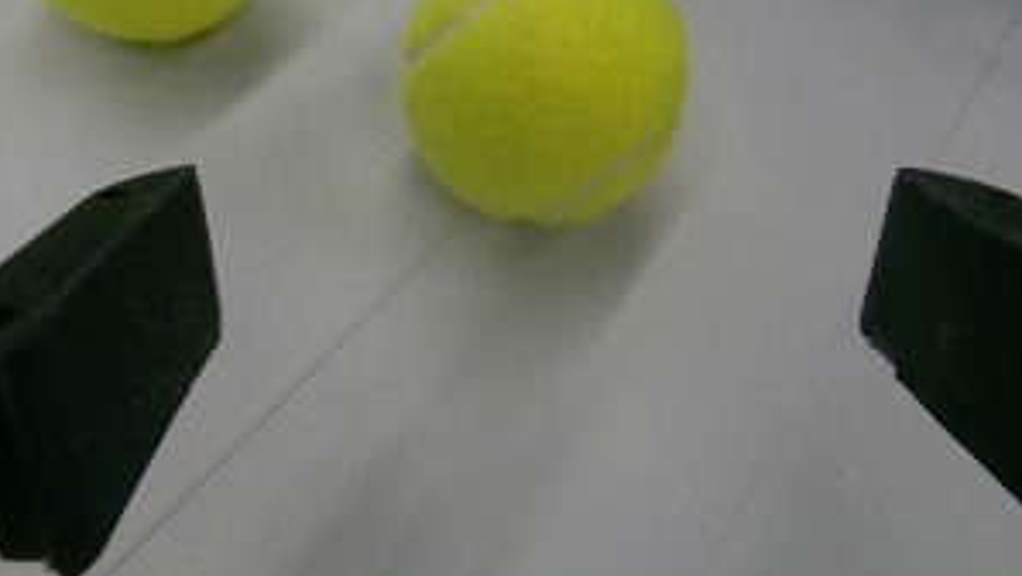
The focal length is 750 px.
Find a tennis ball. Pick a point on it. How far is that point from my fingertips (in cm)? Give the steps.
Where the fingertips would meet: pixel (526, 235), depth ≈ 10.8 cm
Tennis ball: pixel (547, 36), depth ≈ 14.2 cm
Forward = object depth - fingertip depth = 14.2 - 10.8 = 3.4 cm
Right of the fingertips ≈ 0.5 cm
Down from the fingertips ≈ -4.0 cm
Straight-line distance = √(forward² + right² + down²) = √(3.4² + 0.5² + (-4.0)²) = 5.3 cm
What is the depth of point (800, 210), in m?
0.205
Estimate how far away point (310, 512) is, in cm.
15.1
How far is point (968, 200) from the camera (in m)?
0.083
